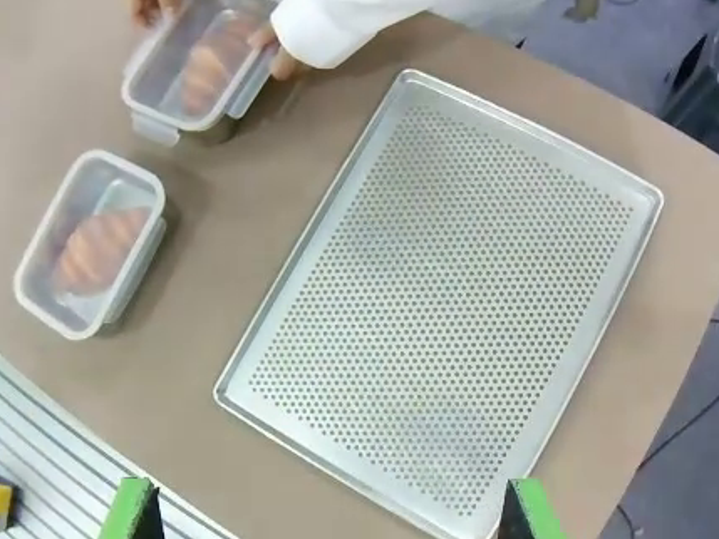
Measured from the camera, the closer of pixel (656,159) and pixel (637,518) is pixel (656,159).
Measured from the camera, pixel (116,2) is 0.721 m away.
From the lens, pixel (67,486) is about 0.747 m away.
The image puts pixel (186,205) at a depth of 0.653 m.
By my estimate, pixel (614,332) is 0.557 m from the camera.
